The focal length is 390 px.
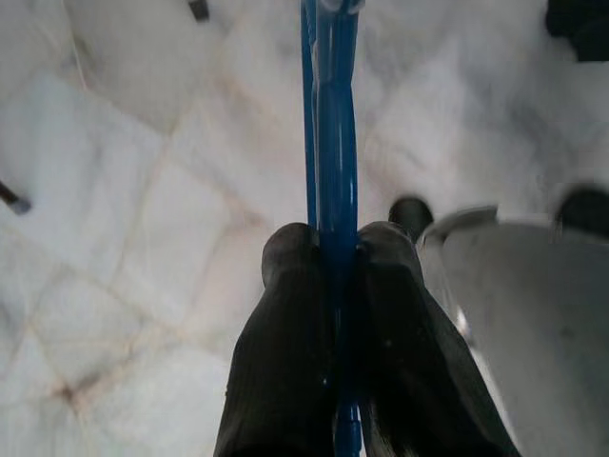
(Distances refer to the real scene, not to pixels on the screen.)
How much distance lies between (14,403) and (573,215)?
0.98 m

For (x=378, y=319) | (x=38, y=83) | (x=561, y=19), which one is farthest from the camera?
(x=38, y=83)

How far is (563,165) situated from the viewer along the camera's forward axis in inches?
21.44

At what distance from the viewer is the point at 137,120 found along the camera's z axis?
2.005ft

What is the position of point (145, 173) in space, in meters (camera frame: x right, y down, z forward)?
(-0.261, -0.086, 0.621)

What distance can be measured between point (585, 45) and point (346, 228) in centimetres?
63.5

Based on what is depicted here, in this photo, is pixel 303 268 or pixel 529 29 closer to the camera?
pixel 303 268

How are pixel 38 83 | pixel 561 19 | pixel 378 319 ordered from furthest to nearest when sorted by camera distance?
pixel 38 83 → pixel 561 19 → pixel 378 319

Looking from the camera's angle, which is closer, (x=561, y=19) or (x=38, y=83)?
(x=561, y=19)

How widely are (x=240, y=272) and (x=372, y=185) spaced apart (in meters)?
0.25

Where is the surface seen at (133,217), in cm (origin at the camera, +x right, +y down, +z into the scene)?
(-28.5, -1.5, 63.3)

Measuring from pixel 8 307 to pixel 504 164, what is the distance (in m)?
0.86

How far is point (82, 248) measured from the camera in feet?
2.13

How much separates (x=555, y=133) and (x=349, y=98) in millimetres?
590

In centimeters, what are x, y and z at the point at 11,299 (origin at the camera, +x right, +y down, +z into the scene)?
(-52.1, 12.9, 67.7)

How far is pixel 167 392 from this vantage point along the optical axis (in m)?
0.66

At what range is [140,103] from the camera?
607 millimetres

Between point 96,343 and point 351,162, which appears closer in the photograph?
point 351,162

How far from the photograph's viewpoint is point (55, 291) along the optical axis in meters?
0.67

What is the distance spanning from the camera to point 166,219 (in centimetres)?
62.6

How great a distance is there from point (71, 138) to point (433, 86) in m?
0.58

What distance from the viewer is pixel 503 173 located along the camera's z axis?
554 millimetres

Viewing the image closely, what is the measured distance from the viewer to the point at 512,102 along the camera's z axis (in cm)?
54.7
